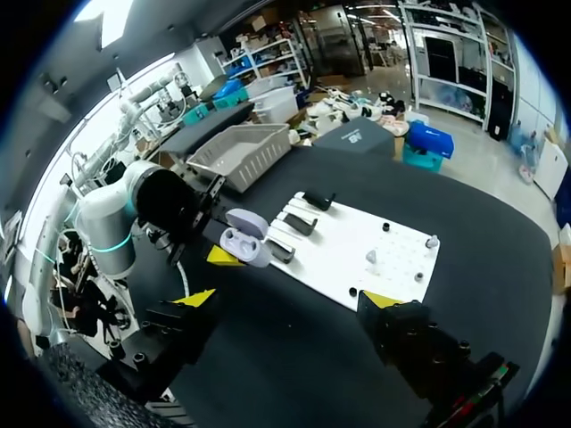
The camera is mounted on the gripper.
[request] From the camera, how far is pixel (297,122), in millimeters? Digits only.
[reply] 1626
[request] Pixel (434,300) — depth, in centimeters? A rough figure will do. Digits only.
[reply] 19
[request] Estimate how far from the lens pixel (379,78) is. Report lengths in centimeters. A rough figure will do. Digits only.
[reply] 310
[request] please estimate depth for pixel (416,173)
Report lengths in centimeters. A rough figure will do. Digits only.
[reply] 34
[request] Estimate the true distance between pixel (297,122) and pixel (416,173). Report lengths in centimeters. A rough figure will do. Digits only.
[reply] 156
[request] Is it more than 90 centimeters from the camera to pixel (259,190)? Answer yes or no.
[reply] no
